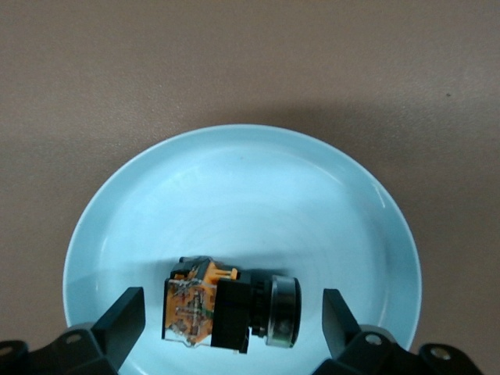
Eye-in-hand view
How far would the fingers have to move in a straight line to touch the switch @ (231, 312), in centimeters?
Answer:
~1.9 cm
